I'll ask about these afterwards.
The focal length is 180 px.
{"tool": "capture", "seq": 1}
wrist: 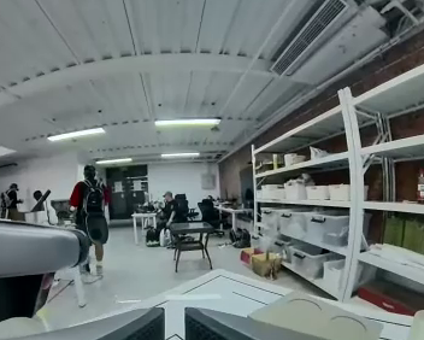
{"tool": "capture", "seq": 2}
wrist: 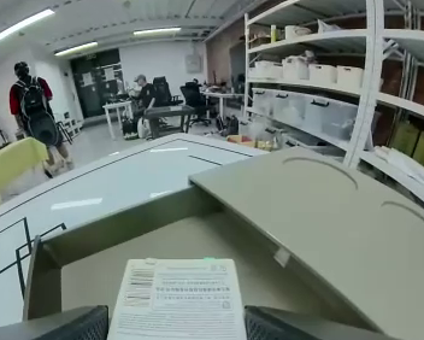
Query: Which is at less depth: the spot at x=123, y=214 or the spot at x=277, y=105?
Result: the spot at x=123, y=214
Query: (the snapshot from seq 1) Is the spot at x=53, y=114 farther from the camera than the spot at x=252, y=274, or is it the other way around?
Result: the spot at x=53, y=114
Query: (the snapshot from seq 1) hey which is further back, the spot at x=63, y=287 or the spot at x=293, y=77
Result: the spot at x=293, y=77
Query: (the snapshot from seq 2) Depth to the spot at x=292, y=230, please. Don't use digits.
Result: eleven centimetres
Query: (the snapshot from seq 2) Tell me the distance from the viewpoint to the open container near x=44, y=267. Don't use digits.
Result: nine centimetres
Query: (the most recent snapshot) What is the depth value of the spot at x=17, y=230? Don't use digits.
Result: fifteen centimetres
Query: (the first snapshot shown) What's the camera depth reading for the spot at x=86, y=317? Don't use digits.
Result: one hundred five centimetres
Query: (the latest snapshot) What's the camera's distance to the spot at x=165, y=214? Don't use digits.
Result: sixteen centimetres
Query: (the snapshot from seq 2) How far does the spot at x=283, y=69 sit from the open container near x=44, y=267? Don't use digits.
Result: two hundred fifty centimetres
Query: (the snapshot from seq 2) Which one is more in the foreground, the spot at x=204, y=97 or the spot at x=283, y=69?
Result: the spot at x=283, y=69
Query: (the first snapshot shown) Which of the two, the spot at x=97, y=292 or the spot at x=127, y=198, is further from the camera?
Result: the spot at x=127, y=198
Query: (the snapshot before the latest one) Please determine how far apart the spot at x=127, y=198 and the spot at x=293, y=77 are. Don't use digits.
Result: four hundred seventy-four centimetres
